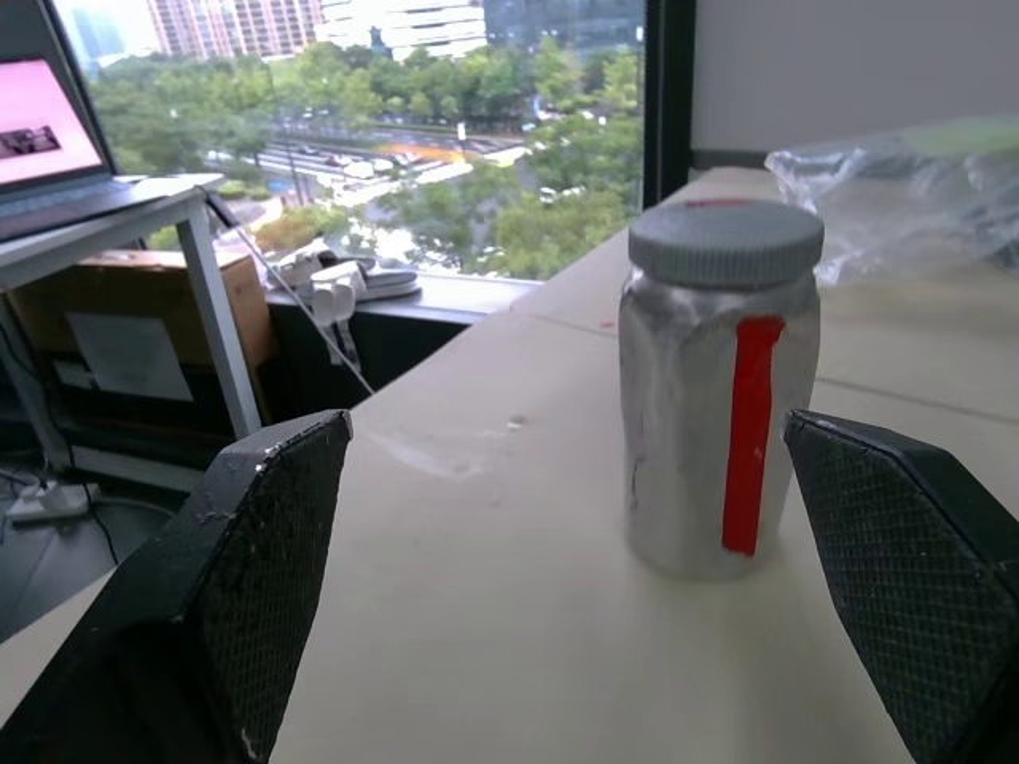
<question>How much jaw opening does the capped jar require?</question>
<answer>49 mm</answer>
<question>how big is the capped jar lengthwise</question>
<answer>106 mm</answer>
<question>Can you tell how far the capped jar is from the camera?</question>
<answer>155 mm</answer>
